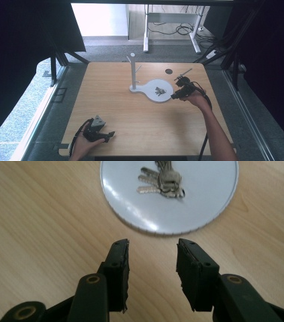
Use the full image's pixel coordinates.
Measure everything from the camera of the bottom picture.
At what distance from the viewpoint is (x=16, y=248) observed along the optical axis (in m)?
0.21

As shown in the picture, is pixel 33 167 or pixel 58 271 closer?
pixel 58 271

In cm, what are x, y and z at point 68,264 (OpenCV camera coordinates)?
(-9.1, 2.9, 20.2)

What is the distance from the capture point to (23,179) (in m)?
0.22

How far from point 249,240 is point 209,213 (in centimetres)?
5.9

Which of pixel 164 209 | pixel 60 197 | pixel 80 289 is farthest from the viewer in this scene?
pixel 60 197

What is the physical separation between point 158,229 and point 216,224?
7.2cm

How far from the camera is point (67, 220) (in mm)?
211

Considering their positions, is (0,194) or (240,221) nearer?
(240,221)

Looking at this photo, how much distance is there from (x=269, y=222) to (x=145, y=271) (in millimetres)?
160

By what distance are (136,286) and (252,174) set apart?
202mm

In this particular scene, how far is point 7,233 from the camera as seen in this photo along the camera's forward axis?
21.2 centimetres

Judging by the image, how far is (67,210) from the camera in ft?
0.70

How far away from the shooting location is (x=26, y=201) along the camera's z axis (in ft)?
0.71

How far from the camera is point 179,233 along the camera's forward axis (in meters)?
0.19

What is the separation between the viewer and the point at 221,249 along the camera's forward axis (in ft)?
0.64

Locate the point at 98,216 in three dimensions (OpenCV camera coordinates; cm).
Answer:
(-5.6, -3.1, 20.9)

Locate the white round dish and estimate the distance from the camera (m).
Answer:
(206, 205), 0.193 m
